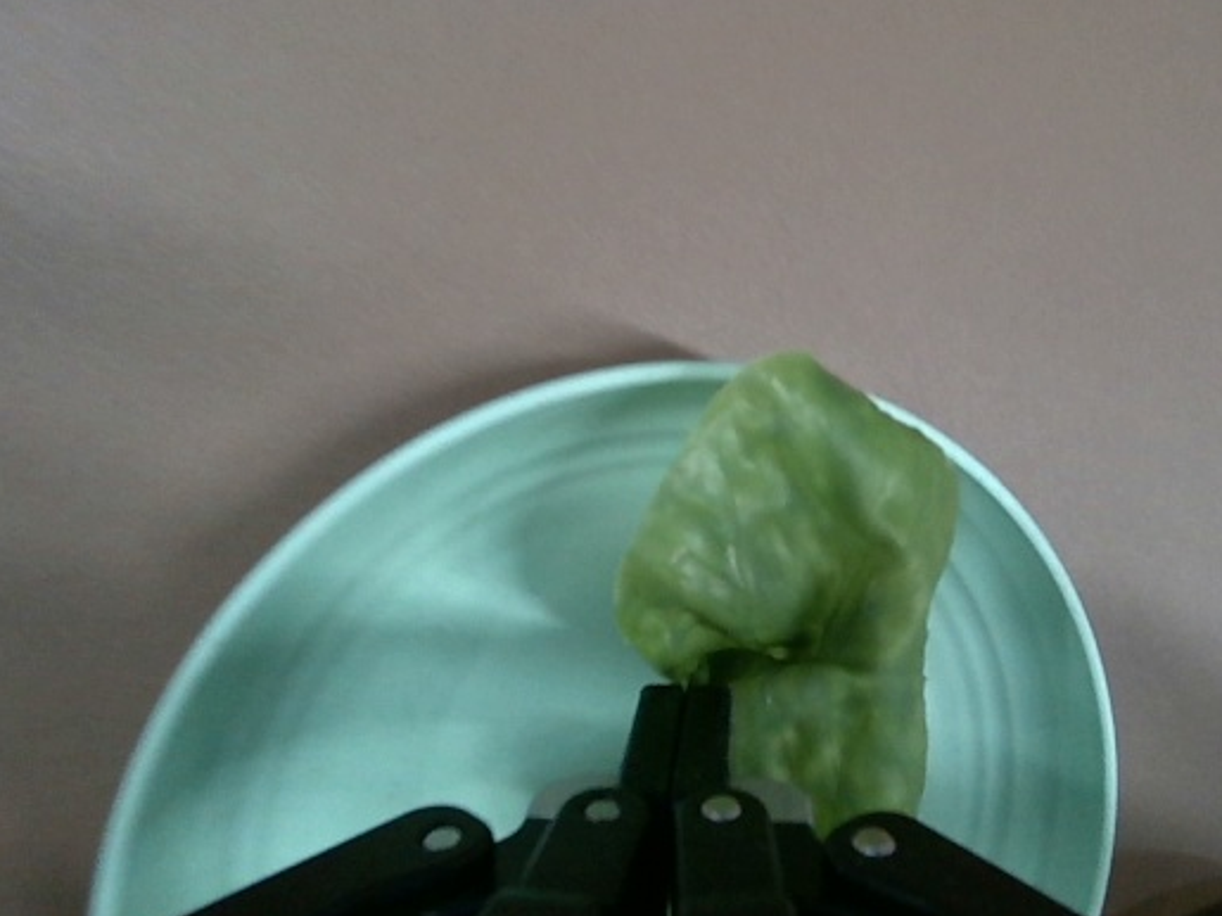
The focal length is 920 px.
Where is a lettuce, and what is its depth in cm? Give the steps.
Pixel: (796, 556)
Edge pixels: (656, 497), (923, 664)
Size in the image = √((923 − 656)² + (664 − 497)²) = 315 px
Physical size ≈ 5.5 cm
Depth = focal length × physical size / size in the image = 920 × 5.5 / 315 = 16.1 cm
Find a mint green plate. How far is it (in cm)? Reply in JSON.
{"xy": [406, 627], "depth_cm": 17.0}
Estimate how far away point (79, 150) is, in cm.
15.4
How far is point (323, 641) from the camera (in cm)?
16.1
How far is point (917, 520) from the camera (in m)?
0.15
